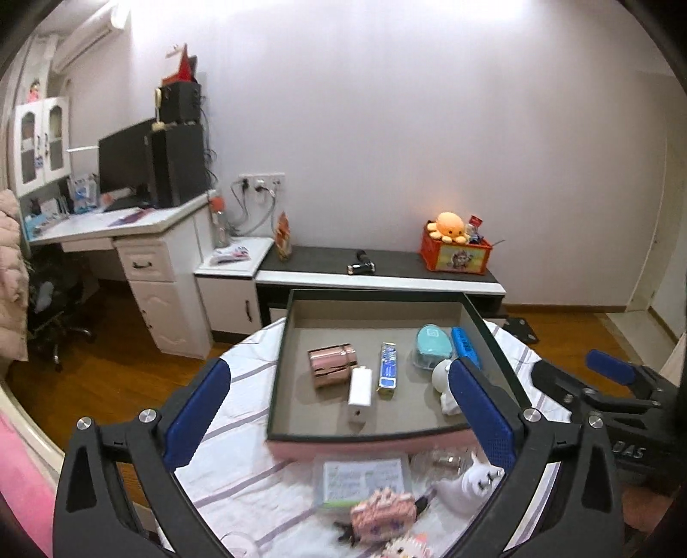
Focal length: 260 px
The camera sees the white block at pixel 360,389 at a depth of 26 cm.
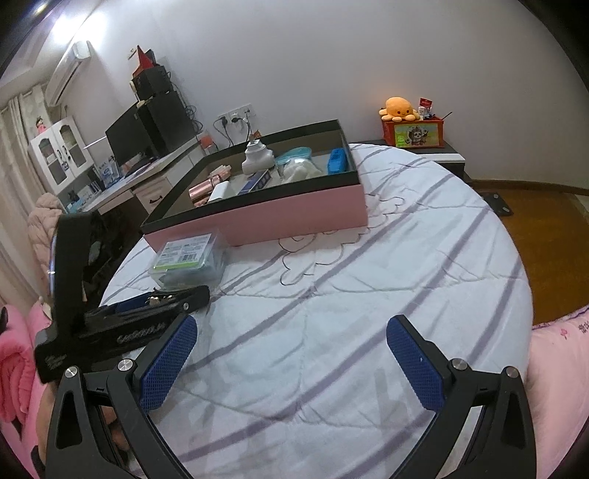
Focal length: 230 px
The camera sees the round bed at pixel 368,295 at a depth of 16 cm.
